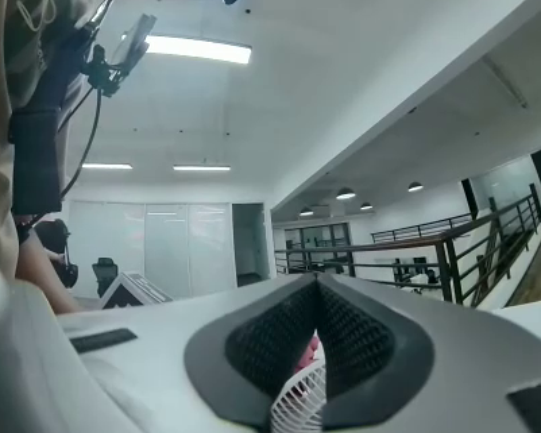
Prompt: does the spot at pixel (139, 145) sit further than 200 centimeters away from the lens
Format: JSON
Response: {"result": true}

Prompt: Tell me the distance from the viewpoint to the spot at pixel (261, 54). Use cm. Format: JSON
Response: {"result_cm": 226}

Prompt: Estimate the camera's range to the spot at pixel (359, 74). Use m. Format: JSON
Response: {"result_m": 1.69}

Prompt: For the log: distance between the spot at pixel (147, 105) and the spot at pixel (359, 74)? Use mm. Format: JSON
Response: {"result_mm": 3688}

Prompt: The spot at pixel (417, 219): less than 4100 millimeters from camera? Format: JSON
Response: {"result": false}

